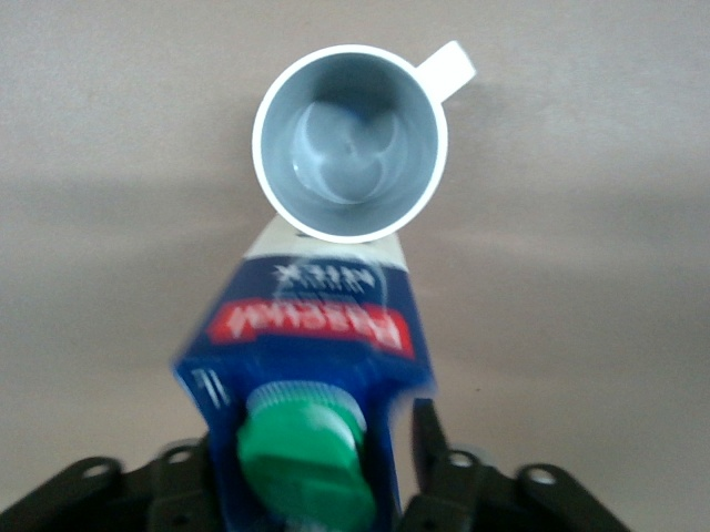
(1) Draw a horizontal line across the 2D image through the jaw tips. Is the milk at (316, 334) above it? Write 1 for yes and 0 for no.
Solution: 1
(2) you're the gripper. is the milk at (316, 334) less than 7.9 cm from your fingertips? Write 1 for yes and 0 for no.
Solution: 1
